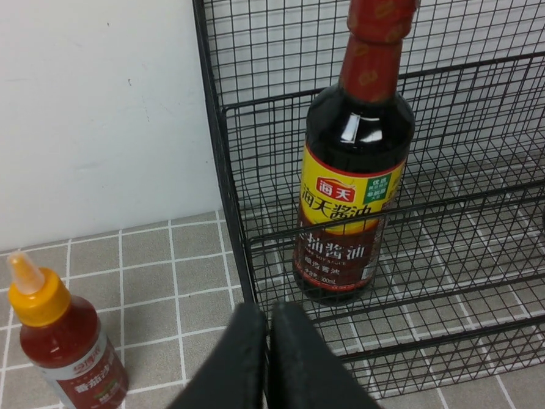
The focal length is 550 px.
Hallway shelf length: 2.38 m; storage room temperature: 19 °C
<question>How far does the small red bottle at x=68, y=352 lie from the point of view of this shot?</question>
<answer>~34.4 cm</answer>
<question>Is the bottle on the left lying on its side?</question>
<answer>No, it is standing upright.</answer>
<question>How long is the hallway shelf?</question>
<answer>2.38 m</answer>
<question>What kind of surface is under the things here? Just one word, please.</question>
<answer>Tile</answer>
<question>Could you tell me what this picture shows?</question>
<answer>A dark bottle with a red cap and a yellow and red label stands in a black wire rack, with a smaller red bottle with an orange top to its left on a tiled surface.</answer>
